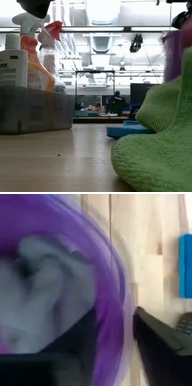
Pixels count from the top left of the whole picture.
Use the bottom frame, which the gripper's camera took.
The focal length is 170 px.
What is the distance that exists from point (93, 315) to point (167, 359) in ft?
0.148

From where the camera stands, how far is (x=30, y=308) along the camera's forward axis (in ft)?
0.535

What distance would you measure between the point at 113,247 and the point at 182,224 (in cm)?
12.9

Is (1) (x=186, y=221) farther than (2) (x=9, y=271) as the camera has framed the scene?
Yes

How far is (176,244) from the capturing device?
284 millimetres

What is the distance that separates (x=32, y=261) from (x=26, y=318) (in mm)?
57

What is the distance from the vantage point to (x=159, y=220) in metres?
0.279

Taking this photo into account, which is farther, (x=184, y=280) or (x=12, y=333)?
(x=184, y=280)

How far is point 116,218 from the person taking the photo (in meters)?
0.267

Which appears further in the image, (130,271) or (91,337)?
(130,271)

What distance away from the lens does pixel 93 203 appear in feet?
0.856

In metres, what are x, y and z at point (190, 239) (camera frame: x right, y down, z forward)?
(0.153, -0.082, 0.274)

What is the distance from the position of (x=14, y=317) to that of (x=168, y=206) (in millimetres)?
281

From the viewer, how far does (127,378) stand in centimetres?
27.1

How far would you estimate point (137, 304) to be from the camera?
0.897ft

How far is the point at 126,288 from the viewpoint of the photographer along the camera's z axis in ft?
0.887

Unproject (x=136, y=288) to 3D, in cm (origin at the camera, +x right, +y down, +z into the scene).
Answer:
(6.5, -0.2, 27.3)

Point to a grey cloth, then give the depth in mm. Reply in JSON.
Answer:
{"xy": [33, 290], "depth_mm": 167}
